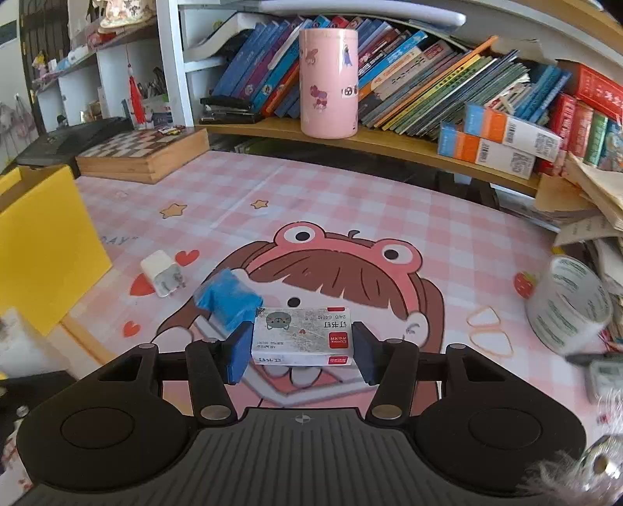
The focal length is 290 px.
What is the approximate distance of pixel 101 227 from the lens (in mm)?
315

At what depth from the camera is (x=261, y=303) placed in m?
0.198

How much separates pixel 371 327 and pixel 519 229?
0.252 metres

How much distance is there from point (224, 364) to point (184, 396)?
0.096 metres

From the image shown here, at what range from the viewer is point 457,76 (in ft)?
1.012

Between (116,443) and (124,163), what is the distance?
18.65 inches

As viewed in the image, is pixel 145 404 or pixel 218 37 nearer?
pixel 145 404

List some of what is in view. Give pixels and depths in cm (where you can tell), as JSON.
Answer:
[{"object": "clear tape roll", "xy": [568, 303]}, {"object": "pink cup", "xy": [328, 83], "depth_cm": 33.3}, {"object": "smaller white charger", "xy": [163, 276], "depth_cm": 21.7}, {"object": "chessboard box", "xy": [143, 154], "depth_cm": 38.0}]

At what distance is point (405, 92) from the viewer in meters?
0.365

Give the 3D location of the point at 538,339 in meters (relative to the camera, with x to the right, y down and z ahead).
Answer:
(0.195, 0.067, 0.173)

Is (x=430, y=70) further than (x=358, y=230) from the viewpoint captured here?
Yes

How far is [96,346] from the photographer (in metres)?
0.184

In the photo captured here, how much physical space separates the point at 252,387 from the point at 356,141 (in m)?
0.348

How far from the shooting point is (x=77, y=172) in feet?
1.632

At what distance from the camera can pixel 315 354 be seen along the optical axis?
0.126 metres

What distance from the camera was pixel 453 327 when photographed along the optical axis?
19.3cm

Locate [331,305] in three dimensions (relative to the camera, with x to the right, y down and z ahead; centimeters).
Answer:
(2.3, 3.5, 21.7)

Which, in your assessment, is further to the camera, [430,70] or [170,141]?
[170,141]
